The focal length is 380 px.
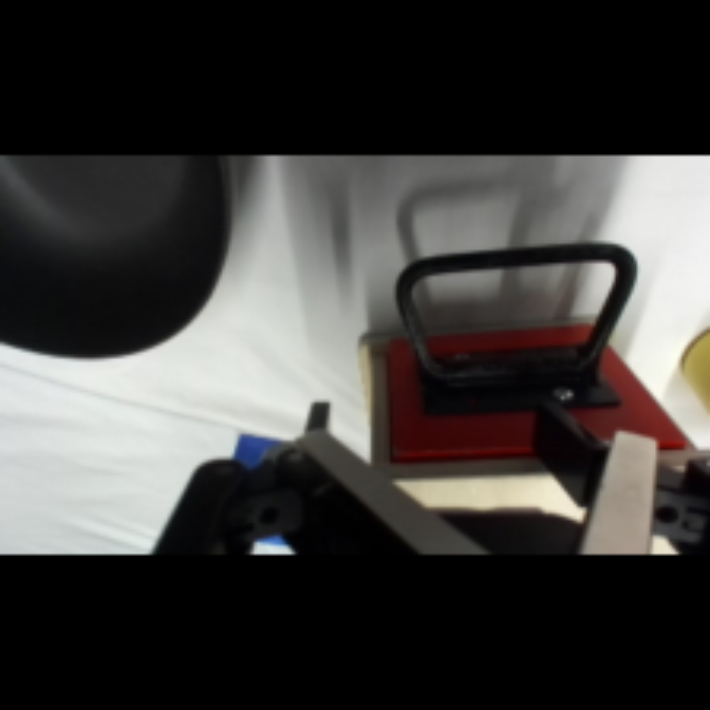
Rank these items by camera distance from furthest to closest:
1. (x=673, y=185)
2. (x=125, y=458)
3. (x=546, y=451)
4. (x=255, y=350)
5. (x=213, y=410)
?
1. (x=125, y=458)
2. (x=213, y=410)
3. (x=255, y=350)
4. (x=673, y=185)
5. (x=546, y=451)

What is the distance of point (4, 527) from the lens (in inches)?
16.02

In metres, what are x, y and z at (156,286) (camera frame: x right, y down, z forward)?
(-0.101, -0.037, 0.195)

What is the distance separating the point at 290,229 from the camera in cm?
20.4

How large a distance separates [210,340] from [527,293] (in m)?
0.20

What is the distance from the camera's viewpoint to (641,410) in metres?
0.17

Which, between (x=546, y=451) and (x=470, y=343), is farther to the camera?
(x=470, y=343)

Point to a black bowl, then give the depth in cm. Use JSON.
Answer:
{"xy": [96, 255], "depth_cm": 20.9}

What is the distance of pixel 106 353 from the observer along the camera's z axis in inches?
6.95

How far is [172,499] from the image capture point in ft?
1.18

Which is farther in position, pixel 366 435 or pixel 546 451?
pixel 366 435

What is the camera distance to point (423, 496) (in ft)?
0.50

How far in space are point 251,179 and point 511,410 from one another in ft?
0.55

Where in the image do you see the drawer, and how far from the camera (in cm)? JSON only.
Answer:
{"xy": [499, 404], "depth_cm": 17.7}

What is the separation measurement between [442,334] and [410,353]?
27 mm

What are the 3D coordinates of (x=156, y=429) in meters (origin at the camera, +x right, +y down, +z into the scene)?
(-0.157, 0.055, 0.303)

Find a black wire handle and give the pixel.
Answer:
[511, 299]

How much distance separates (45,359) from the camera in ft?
0.87

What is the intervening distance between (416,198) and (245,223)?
90mm

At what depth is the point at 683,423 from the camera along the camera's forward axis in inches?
10.52
